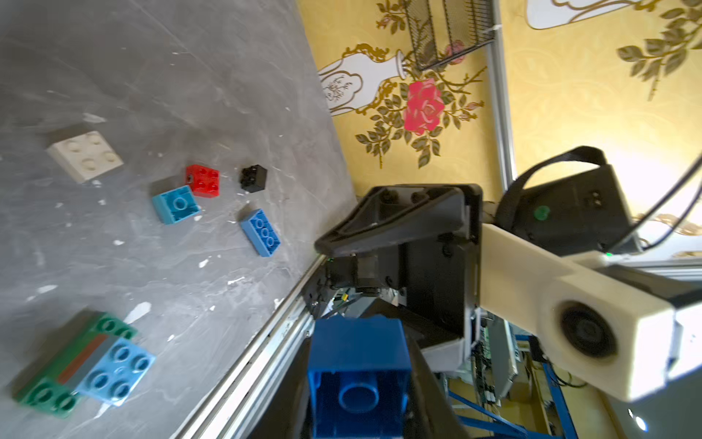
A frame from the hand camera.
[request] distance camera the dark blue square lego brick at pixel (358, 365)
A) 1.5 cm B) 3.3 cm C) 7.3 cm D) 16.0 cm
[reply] C
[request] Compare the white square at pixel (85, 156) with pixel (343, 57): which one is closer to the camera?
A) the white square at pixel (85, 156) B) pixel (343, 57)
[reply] A
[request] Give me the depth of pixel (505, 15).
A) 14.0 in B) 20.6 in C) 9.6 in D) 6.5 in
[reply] B
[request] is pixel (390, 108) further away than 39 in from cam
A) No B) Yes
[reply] A
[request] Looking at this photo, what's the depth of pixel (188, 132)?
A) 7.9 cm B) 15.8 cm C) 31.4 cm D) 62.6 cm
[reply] C
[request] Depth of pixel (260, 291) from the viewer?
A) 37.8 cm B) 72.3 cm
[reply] A
